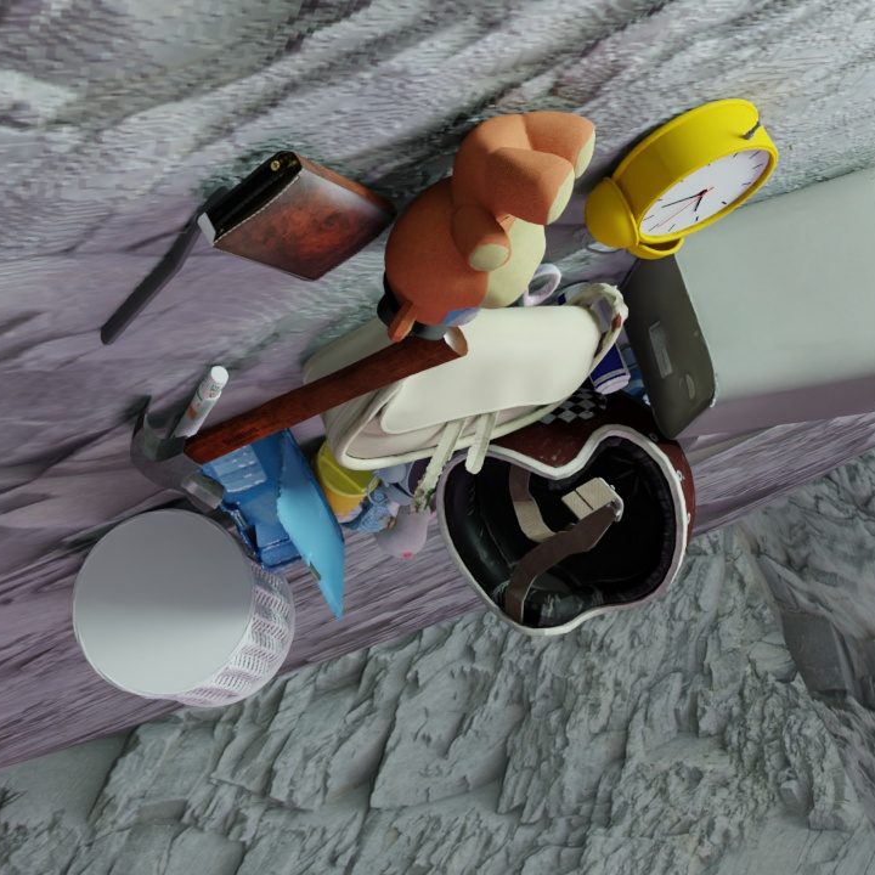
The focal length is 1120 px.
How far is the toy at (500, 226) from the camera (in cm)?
67.1
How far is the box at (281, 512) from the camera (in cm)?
102.3
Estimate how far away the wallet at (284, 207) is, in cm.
64.0
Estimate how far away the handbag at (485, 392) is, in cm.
88.6
